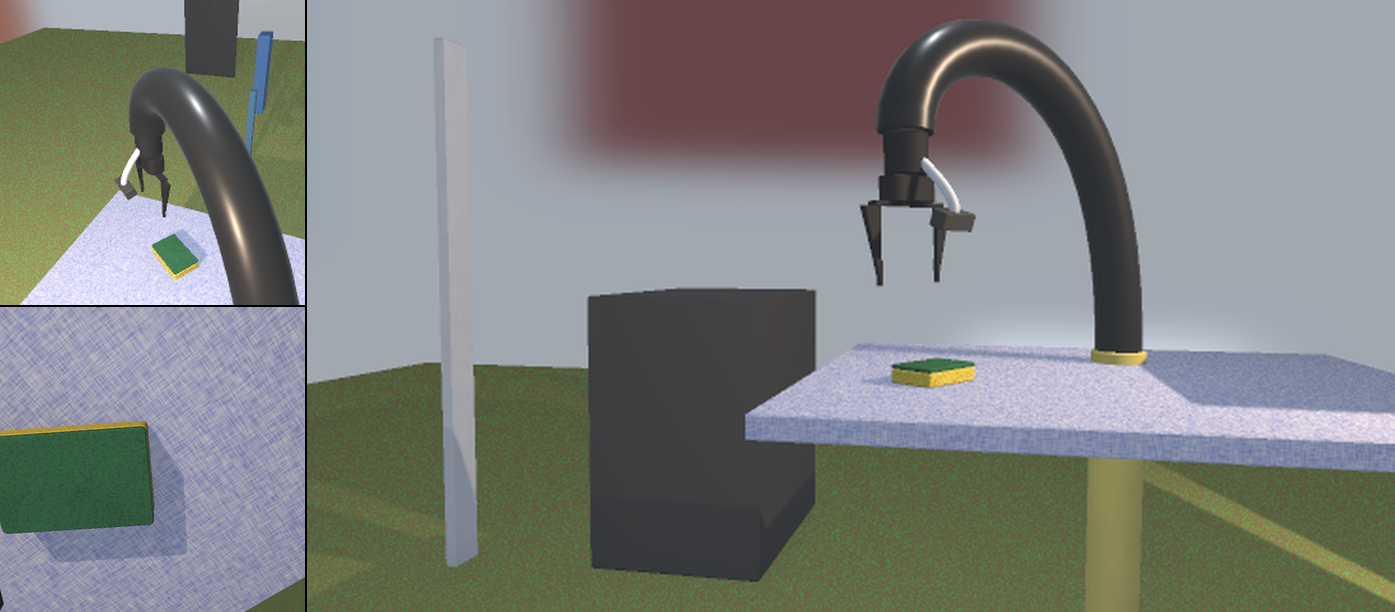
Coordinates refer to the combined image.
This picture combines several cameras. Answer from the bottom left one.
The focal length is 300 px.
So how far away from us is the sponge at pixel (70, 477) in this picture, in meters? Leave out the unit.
0.197
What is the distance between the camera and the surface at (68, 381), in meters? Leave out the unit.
0.204
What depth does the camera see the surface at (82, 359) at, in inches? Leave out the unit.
7.8
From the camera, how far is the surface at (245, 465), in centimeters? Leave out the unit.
21.9
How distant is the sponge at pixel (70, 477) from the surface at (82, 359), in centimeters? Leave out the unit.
7.8
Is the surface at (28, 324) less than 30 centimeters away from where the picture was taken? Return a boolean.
true
